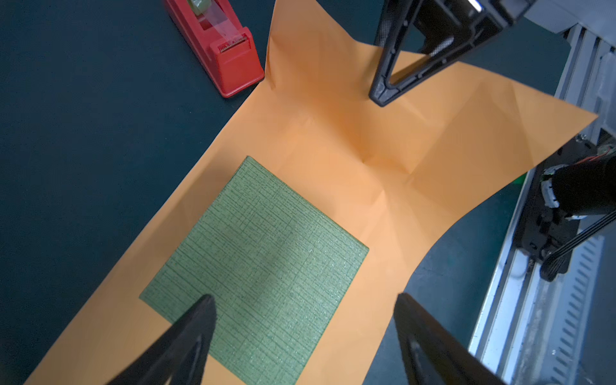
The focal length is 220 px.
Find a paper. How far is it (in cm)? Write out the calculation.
Location: (264, 253)
Edge pixels: (193, 227), (324, 329)
Apparent span = √((324 − 193)² + (329 − 227)²) = 166 px
Real span ≈ 12.7 cm
Distance from the camera = focal length × real span ÷ apparent span = 220 × 12.7 ÷ 166 = 16.8 cm
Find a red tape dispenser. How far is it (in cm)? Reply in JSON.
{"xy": [221, 42], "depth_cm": 22.0}
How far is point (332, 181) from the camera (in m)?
0.265
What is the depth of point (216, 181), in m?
0.250
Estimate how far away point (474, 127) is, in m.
0.178
